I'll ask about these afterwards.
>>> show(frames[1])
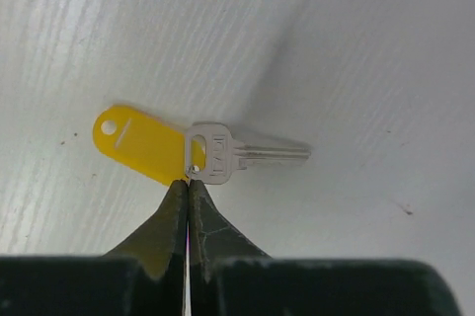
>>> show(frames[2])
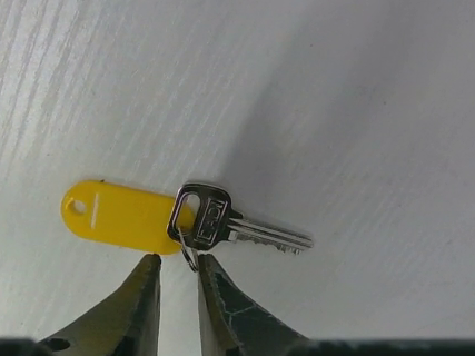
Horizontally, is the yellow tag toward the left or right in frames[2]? left
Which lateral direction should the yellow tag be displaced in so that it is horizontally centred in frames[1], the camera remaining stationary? right
